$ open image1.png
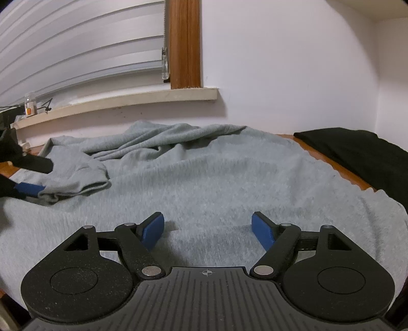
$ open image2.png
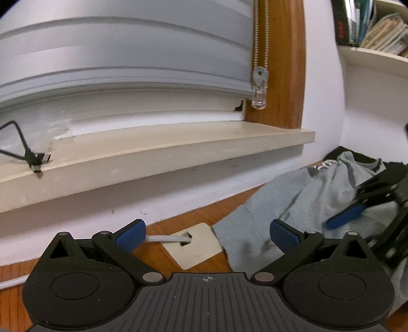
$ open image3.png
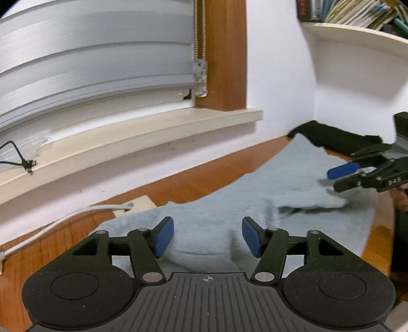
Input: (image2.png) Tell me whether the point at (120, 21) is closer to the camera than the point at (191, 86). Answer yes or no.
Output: Yes
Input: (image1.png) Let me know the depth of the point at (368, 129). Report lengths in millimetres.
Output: It's roughly 460mm from the lens.
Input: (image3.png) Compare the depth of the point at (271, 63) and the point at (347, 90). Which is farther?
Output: The farther one is the point at (347, 90).
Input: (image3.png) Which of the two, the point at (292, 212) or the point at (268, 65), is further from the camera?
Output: the point at (268, 65)
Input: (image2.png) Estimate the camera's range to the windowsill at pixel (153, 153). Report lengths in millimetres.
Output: Maybe 164mm.
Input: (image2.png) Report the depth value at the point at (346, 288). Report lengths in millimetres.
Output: Approximately 42mm.
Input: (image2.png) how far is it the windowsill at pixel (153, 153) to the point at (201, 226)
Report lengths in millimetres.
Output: They're about 119mm apart.
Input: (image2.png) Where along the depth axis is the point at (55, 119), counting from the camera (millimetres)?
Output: Maybe 182mm.
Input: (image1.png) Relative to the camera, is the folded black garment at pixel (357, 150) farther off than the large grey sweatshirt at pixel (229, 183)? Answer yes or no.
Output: Yes
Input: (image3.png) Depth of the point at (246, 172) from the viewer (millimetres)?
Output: Roughly 395mm from the viewpoint.
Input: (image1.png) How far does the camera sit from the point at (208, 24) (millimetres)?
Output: The point at (208, 24) sits about 357mm away.
